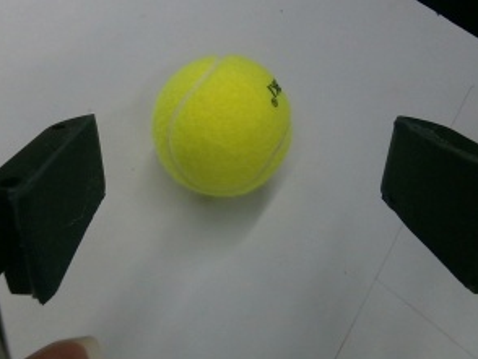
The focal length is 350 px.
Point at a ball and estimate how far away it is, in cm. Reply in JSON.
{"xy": [223, 125], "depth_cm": 14.0}
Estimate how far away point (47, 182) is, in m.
0.074
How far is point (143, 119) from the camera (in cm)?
20.3
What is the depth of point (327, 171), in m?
0.211
